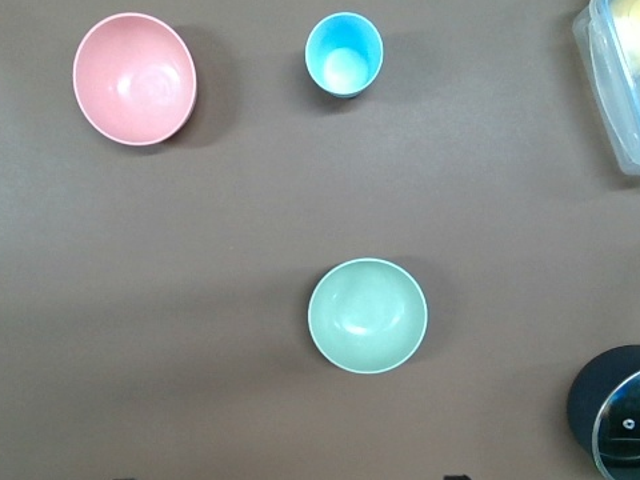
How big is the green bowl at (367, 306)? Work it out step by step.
True size ~ 14.0 cm
Edges: (308, 315), (427, 315)
Apparent size = 427 - 308 = 119 px
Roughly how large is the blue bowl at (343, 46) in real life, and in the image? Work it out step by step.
True size ~ 8.0 cm
Edges: (316, 82), (372, 26)
Apparent size = sqrt((372 - 316)**2 + (82 - 26)**2) = 79 px
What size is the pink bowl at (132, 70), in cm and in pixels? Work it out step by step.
True size ~ 13.6 cm
Edges: (135, 14), (135, 144)
Apparent size = 144 - 14 = 130 px
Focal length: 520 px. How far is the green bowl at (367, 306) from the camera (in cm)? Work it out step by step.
Depth = focal length * true size / apparent size = 520 * 14.0 / 119 = 61.2 cm
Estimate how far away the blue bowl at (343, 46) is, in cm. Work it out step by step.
Depth = focal length * true size / apparent size = 520 * 8.0 / 79 = 52.7 cm
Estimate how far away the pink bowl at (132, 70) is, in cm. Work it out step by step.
Depth = focal length * true size / apparent size = 520 * 13.6 / 130 = 54.4 cm
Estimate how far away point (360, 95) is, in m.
0.587
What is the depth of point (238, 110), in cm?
59.7
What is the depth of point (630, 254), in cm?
60.1
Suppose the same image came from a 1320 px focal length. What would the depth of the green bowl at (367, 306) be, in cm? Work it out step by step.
Depth = focal length * true size / apparent size = 1320 * 14.0 / 119 = 155.3 cm
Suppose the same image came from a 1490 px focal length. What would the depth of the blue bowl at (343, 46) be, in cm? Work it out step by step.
Depth = focal length * true size / apparent size = 1490 * 8.0 / 79 = 150.9 cm
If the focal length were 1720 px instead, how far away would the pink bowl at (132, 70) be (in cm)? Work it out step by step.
Depth = focal length * true size / apparent size = 1720 * 13.6 / 130 = 179.9 cm
